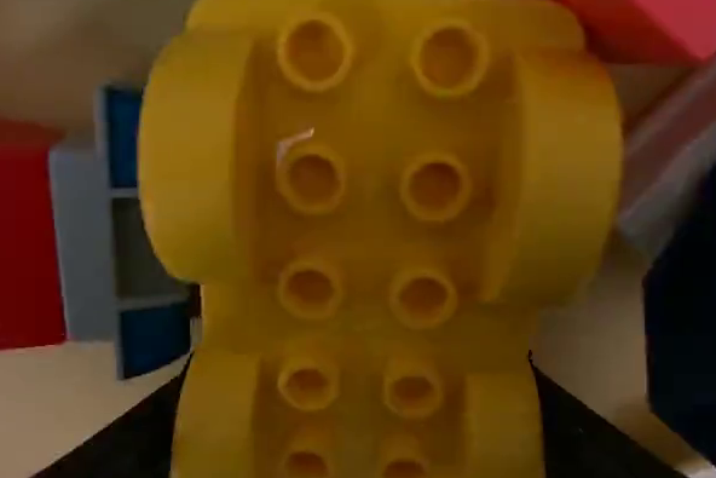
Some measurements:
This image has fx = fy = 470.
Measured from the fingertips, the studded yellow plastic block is 0.044 m away.
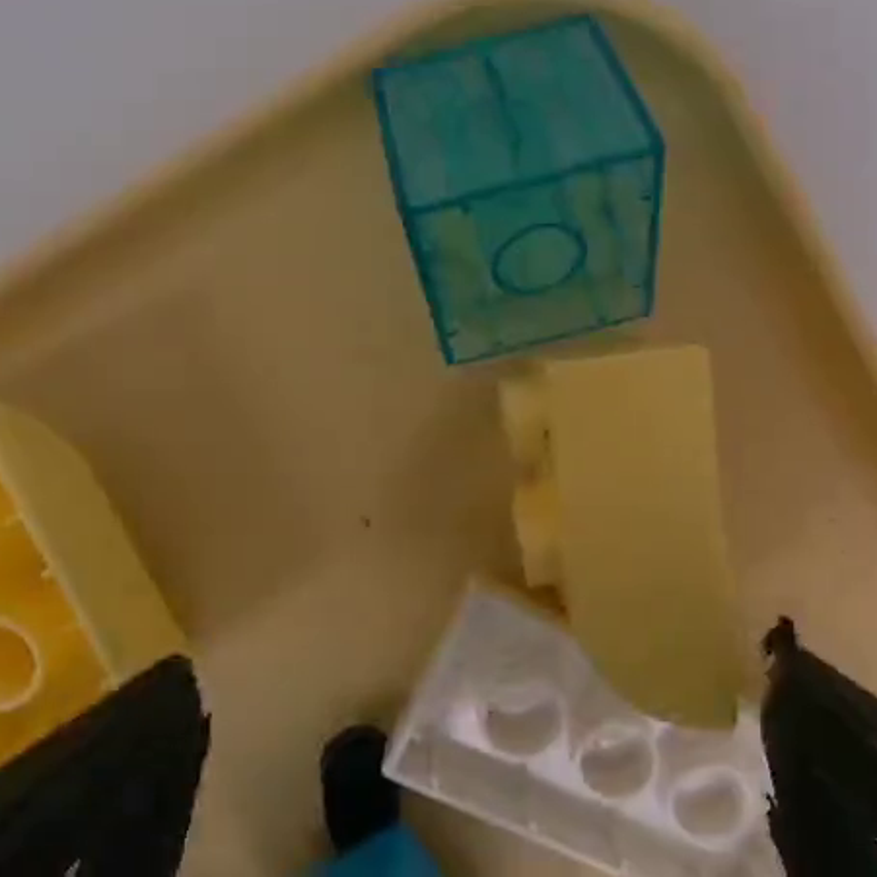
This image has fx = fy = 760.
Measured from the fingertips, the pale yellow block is 0.031 m away.
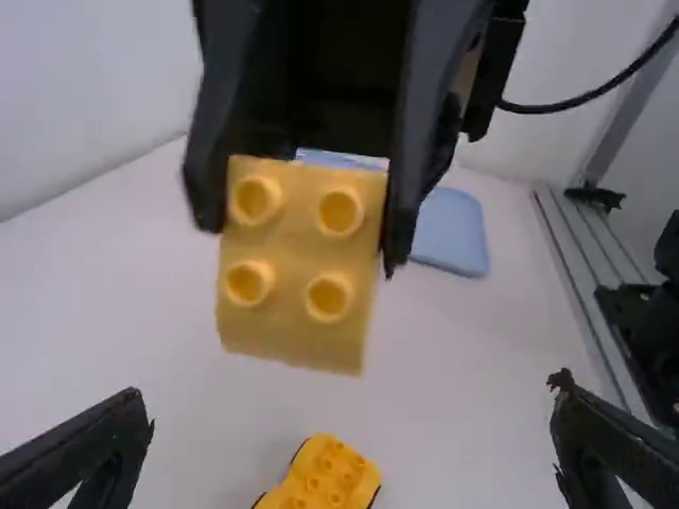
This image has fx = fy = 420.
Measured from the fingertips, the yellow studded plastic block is 0.037 m away.
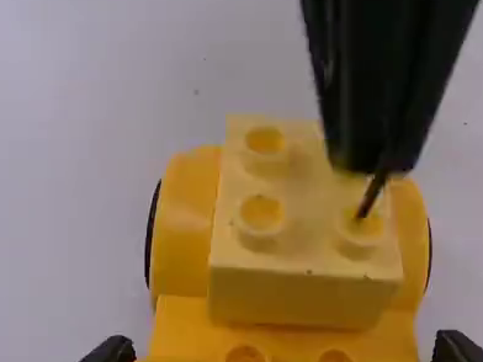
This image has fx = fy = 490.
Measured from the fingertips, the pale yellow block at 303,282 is 0.025 m away.
